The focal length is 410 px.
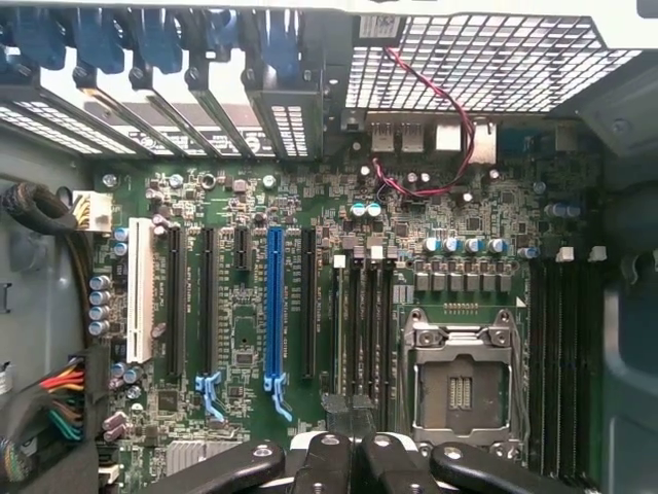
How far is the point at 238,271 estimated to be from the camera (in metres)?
0.26

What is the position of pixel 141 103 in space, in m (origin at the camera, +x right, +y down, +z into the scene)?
(-0.076, -0.061, 0.164)

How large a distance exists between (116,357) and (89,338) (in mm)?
23

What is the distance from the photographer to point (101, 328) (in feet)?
0.81

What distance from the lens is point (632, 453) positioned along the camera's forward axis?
23.4 cm

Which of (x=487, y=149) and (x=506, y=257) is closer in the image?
(x=487, y=149)

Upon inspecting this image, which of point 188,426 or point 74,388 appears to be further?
point 188,426

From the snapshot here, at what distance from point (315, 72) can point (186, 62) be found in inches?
1.84

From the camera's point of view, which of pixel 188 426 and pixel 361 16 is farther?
pixel 188 426

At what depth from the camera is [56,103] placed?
0.531 ft

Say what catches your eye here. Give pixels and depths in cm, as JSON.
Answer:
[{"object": "empty cpu socket", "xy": [461, 389], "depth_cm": 25.5}]

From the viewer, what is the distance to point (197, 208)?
0.842ft

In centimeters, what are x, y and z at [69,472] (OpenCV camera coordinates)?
(-13.3, 11.3, 20.5)

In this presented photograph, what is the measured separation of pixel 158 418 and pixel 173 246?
10.9 cm

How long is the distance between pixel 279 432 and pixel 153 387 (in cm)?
8.4

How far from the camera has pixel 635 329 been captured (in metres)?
0.24

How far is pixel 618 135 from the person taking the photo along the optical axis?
19.7 cm

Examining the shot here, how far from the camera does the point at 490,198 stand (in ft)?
0.85
